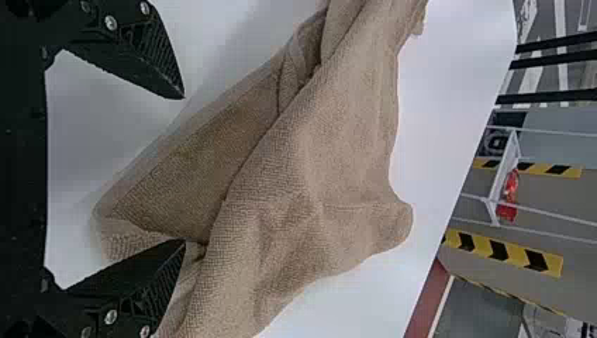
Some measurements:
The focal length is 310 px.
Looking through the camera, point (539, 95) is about 1.781 m away.
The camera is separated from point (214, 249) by 0.187 m.
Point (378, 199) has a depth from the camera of 0.288 m.
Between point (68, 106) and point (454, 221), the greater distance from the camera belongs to point (454, 221).
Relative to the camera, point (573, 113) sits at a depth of 2.104 m.
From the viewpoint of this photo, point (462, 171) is 0.547 m away.
